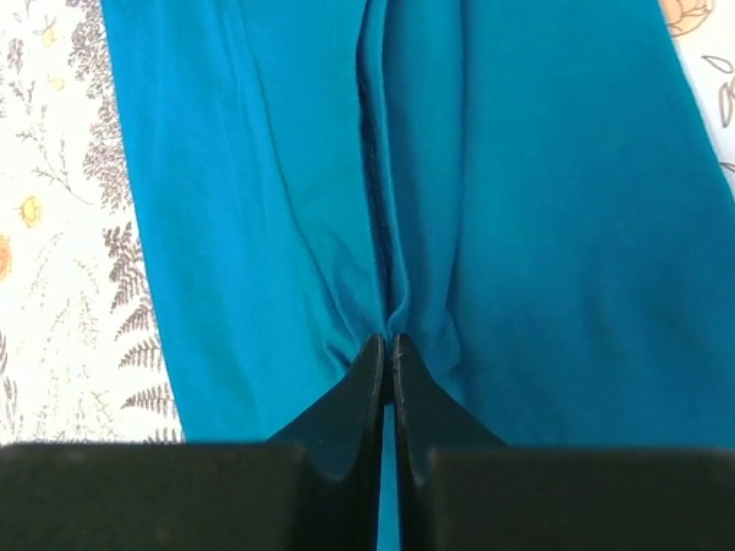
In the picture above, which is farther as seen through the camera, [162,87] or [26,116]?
[26,116]

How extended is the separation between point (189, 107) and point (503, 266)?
0.14m

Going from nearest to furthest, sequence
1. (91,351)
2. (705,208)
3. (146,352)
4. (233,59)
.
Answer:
1. (705,208)
2. (233,59)
3. (146,352)
4. (91,351)

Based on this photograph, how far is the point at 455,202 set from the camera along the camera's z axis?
0.547 ft

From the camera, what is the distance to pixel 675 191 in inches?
5.44

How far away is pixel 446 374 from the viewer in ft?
0.55

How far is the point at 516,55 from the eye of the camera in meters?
0.16

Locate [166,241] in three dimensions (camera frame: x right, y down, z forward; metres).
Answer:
(-0.077, -0.013, 0.222)

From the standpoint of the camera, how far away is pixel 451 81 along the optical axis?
0.17 metres

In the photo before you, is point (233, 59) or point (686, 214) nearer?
point (686, 214)

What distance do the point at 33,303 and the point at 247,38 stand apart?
7.37 inches

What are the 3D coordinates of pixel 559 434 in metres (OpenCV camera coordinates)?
(0.052, 0.043, 0.150)

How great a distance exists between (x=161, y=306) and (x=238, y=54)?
3.92 inches

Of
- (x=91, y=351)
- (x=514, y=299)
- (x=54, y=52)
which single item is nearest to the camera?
(x=514, y=299)

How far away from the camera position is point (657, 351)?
138mm

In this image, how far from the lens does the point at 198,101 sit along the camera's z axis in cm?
22.2

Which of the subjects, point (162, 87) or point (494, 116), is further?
point (162, 87)

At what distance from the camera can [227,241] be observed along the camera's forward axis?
8.31 inches

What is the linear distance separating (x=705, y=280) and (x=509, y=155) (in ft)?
0.20

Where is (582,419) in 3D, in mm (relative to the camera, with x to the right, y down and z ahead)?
(57, 38, 147)

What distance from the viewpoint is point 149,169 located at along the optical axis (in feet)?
0.75

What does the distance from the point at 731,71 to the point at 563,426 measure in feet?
0.33

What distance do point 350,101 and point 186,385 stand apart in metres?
0.12
